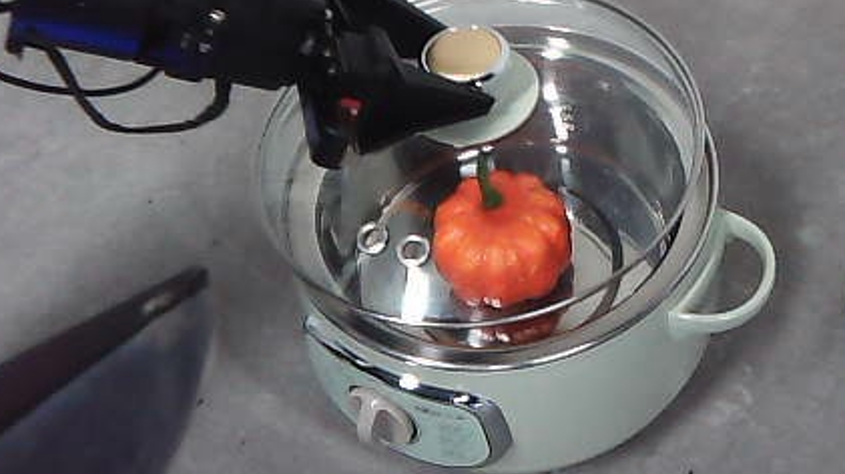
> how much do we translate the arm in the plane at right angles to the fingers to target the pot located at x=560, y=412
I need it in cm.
1.4 centimetres to the right, 22.5 centimetres down.
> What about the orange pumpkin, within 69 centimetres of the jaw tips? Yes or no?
Yes.
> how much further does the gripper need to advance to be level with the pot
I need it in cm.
24.8 centimetres.
